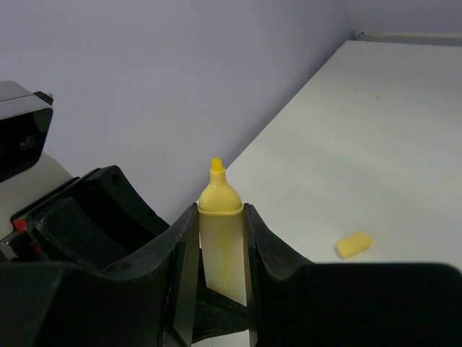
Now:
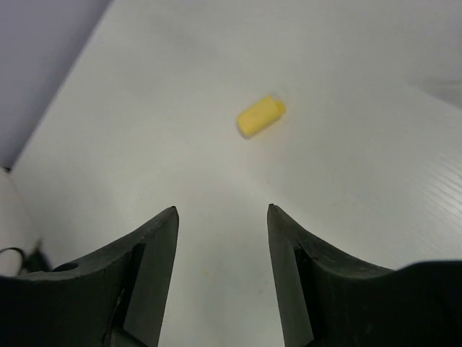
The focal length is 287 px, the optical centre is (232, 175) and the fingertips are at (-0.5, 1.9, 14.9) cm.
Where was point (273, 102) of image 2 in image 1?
[364, 236]
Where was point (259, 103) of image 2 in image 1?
[353, 235]
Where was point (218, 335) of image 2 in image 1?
out of view
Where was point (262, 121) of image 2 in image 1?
[355, 248]
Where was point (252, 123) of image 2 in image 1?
[347, 248]
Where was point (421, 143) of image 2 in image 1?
out of view
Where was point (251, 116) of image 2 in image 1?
[348, 243]
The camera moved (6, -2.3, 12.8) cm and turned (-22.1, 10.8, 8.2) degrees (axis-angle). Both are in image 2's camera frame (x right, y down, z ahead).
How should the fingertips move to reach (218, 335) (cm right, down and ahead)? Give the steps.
Match in image 1: out of view, so can't triangulate
Estimated depth ≈ 26.5 cm
Right of the camera = (x − centre x) × depth / focal length = (218 − 232) × 26.5 / 287 = -1.3 cm
Down from the camera = (y − centre y) × depth / focal length = (335 − 175) × 26.5 / 287 = 14.8 cm
From the fingertips = (right, down, depth) − fingertips = (-1.3, 14.8, 26.5) − (-0.5, 1.9, 14.9) = (-0.8, 12.9, 11.6) cm
Between the fingers? no
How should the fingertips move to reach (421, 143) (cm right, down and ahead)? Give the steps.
Match in image 1: out of view, so can't triangulate
Estimated depth ≈ 22.0 cm
Right of the camera ≈ 14.8 cm
Down from the camera ≈ -2.5 cm
From the fingertips = (right, down, depth) − fingertips = (14.8, -2.5, 22.0) − (-0.5, 1.9, 14.9) = (15.3, -4.4, 7.1) cm
Between the fingers? no
